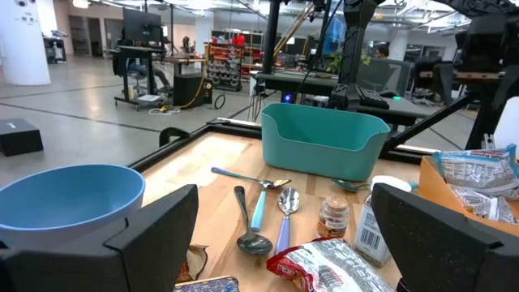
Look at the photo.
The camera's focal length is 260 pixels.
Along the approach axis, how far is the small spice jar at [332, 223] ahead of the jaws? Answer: 0.206 m
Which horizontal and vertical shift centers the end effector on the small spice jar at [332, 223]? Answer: right 0.086 m; down 0.163 m
